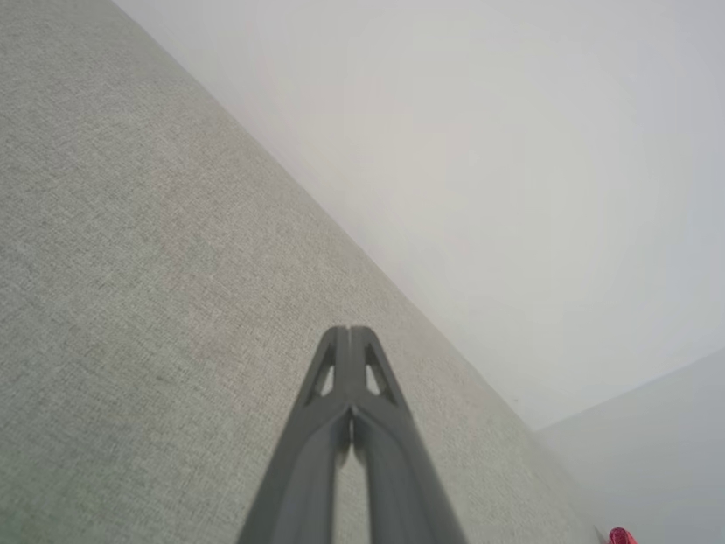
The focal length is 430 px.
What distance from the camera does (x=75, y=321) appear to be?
17.5 cm

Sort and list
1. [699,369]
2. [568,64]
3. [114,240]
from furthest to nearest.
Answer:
[699,369]
[568,64]
[114,240]

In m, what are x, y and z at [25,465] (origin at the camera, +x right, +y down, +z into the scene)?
(-0.113, 0.065, 0.138)

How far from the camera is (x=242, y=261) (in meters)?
0.277

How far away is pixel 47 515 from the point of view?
13.6cm

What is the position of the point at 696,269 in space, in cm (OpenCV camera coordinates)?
(51.0, -0.4, 64.7)

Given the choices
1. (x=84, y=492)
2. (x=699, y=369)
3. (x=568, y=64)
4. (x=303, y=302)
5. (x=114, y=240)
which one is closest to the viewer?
(x=84, y=492)

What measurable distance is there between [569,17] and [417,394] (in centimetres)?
45.6

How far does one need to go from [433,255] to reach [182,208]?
46.7 centimetres

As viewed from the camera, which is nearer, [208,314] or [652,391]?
[208,314]

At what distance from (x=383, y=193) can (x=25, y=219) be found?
0.492 metres

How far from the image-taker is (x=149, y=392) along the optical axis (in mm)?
182

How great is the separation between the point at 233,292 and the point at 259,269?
36 mm

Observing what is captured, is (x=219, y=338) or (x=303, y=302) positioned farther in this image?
(x=303, y=302)

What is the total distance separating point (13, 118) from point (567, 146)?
58.6cm

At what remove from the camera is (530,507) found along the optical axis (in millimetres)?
395

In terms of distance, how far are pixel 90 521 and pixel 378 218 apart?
549mm

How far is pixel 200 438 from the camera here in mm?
187

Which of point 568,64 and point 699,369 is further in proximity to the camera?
point 699,369

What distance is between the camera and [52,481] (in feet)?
0.464

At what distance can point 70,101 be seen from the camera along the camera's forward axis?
24.9cm

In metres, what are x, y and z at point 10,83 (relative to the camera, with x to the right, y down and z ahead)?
(-0.195, -0.104, 0.223)

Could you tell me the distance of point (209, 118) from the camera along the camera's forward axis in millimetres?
377
